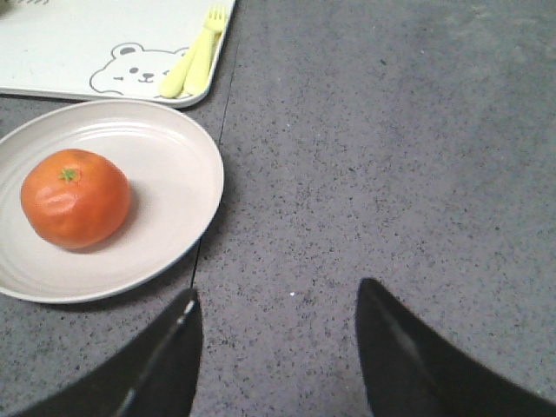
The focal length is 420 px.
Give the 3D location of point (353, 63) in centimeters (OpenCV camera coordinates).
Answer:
(8.2, -15.3, 48.4)

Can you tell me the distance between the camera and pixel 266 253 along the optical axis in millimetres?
317

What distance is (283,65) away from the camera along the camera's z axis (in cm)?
48.1

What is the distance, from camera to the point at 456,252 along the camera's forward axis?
32.0cm

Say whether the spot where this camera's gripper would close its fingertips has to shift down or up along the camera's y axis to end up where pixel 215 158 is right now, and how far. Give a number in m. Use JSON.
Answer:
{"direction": "up", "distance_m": 0.065}

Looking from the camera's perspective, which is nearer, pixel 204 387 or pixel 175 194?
pixel 204 387

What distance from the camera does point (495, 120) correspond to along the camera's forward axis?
421 millimetres

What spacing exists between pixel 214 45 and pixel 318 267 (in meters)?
0.299

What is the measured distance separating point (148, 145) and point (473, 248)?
0.934 ft

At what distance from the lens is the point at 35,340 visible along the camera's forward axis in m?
0.274

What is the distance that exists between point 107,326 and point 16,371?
0.056m

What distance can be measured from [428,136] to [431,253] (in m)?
0.134

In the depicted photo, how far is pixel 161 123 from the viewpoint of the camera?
0.389 meters

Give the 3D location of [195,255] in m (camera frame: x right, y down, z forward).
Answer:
(-0.064, 0.042, 0.316)

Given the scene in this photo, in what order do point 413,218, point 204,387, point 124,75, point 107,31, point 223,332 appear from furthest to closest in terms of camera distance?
point 107,31 → point 124,75 → point 413,218 → point 223,332 → point 204,387

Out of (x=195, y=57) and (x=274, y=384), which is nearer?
(x=274, y=384)

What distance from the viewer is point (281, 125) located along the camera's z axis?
413mm

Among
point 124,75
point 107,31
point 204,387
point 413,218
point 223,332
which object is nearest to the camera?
point 204,387

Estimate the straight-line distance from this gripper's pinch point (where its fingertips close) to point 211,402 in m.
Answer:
0.165

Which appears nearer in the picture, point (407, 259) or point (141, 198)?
point (407, 259)

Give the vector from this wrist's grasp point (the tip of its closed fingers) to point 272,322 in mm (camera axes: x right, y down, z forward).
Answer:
(-6, 50, 165)

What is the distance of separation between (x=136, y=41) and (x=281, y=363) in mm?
408

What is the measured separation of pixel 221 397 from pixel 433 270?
16.9 centimetres

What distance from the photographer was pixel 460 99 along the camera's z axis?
44.3cm

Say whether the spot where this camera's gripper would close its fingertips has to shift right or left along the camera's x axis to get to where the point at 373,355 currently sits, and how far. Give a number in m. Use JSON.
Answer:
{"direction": "right", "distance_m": 0.022}

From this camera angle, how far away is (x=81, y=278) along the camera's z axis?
0.983 ft

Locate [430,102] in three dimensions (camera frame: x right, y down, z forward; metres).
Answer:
(0.153, -0.099, 0.439)
